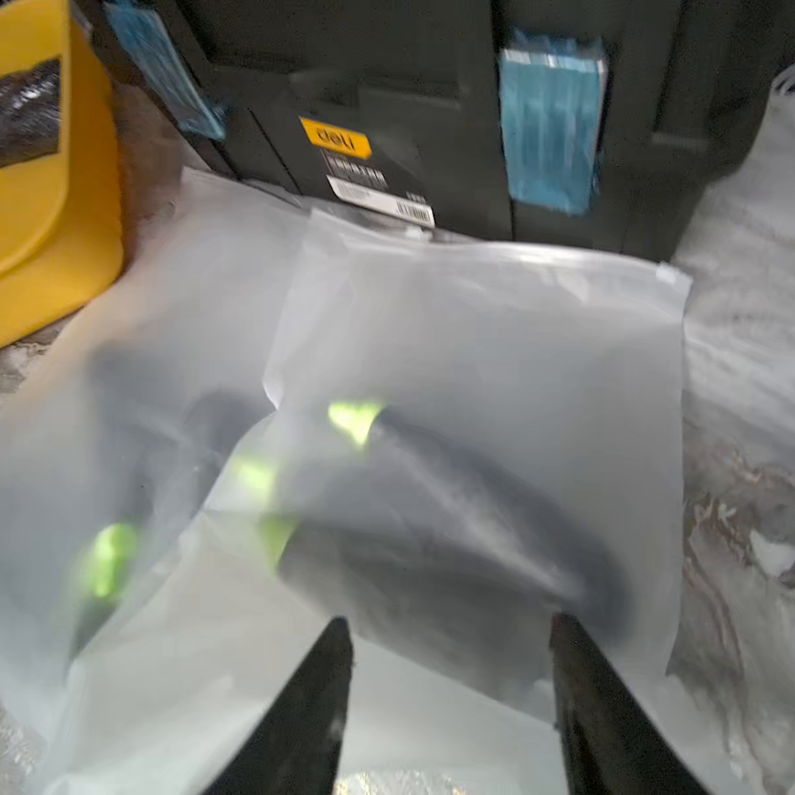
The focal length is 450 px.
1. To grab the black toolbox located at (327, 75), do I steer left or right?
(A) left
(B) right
(A) left
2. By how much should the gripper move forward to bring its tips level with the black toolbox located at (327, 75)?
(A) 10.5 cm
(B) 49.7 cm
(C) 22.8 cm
(C) 22.8 cm
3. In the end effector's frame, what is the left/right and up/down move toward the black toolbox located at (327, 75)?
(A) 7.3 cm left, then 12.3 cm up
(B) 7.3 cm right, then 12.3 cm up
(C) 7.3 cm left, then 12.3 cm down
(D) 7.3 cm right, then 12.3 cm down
(A) 7.3 cm left, then 12.3 cm up
